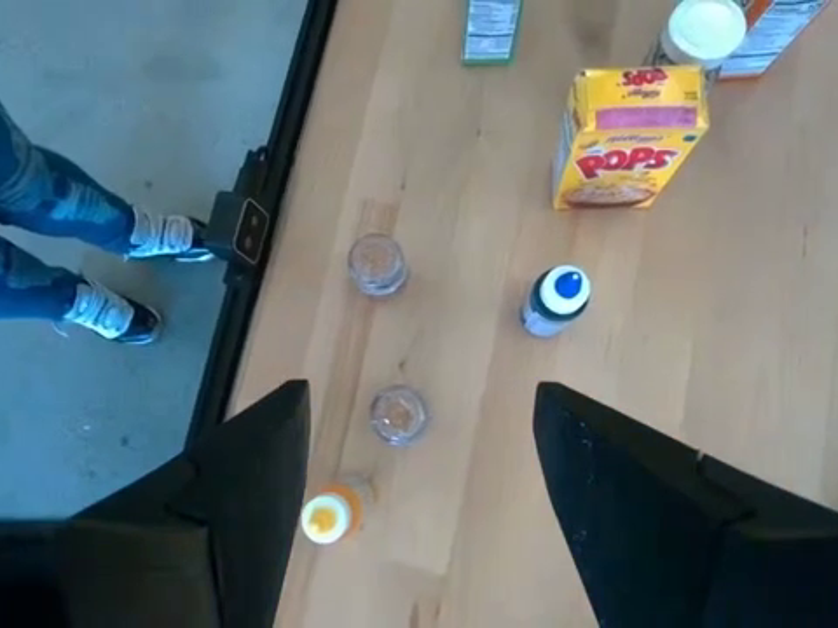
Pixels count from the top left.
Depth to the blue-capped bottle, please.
Around 33.8 cm
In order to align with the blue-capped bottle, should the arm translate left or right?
Right
